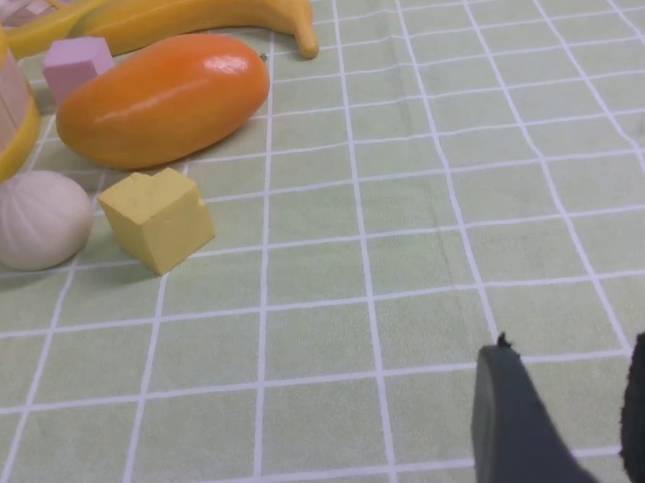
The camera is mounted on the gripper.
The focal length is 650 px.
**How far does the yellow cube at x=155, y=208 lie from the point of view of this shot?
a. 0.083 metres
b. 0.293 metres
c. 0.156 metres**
b

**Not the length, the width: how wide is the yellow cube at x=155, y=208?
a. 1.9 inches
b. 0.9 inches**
a

